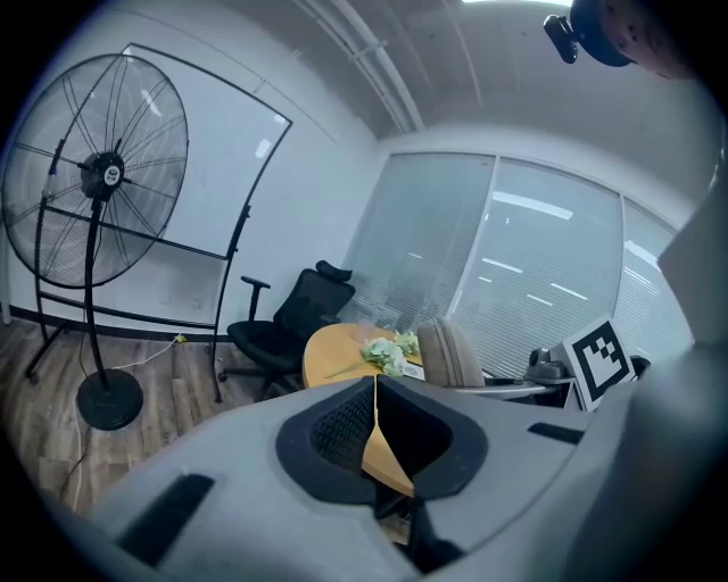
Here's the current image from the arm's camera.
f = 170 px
Prompt: How far from the camera would you say point (484, 176) is?
Response: 104.3 centimetres

Prompt: From this vantage point, how far off is the chair at (449, 355)?
Response: 14.1 centimetres

Prompt: Which has the larger depth value, point (298, 155) or point (367, 169)?
Response: Point (367, 169)

Prompt: Checking: how far is point (477, 256) from my camera right now?
Response: 103.3 centimetres

